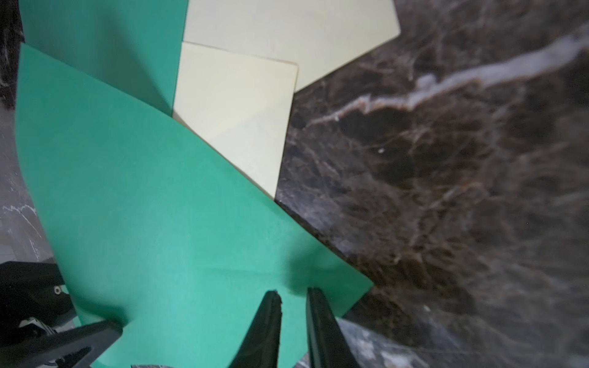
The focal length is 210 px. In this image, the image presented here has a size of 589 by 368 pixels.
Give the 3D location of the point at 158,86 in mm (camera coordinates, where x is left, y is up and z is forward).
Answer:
(67, 45, 103)

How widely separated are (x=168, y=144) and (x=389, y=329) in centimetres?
12.7

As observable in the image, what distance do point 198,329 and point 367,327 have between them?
0.321 ft

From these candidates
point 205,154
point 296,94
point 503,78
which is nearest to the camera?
point 503,78

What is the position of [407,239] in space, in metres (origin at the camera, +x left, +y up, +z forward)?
(-0.041, -0.019, 0.073)

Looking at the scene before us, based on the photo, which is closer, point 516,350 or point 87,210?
point 516,350

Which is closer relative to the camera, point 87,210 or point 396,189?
point 396,189

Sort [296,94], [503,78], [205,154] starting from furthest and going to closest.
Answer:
[205,154], [296,94], [503,78]

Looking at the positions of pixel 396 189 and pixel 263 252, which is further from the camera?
pixel 263 252

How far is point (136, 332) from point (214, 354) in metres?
0.06

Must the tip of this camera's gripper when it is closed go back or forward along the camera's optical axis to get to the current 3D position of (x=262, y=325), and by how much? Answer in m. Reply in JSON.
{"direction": "back", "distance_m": 0.024}

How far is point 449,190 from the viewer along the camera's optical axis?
0.06 m

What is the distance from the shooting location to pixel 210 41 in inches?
3.57

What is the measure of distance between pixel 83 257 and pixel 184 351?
0.08 metres

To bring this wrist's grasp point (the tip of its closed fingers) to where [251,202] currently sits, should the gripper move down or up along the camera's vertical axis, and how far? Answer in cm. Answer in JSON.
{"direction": "up", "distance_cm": 4.2}

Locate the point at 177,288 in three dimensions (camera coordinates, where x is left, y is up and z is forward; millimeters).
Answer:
(67, -58, 121)

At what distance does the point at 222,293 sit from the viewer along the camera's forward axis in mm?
112

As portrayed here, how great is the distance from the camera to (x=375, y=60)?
0.213 feet

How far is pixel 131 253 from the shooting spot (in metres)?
0.12

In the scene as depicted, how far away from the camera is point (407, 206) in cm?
7.0

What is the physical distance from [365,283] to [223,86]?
100mm

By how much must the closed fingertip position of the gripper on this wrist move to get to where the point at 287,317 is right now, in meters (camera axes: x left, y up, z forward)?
(0.003, -0.012, 0.007)

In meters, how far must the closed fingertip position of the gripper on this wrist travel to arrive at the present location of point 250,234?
0.04

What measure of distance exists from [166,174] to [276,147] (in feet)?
0.20

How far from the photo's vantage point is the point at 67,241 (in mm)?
120

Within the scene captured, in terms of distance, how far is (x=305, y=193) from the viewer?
88mm

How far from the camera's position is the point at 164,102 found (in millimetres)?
104
